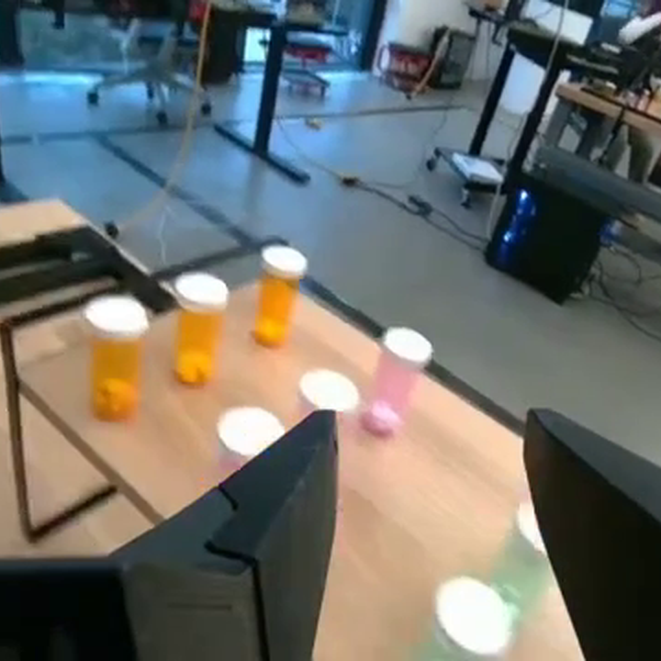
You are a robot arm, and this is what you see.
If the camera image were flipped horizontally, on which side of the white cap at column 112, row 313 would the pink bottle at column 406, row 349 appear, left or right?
left
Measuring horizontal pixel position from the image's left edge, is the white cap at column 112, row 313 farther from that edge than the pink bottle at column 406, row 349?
no
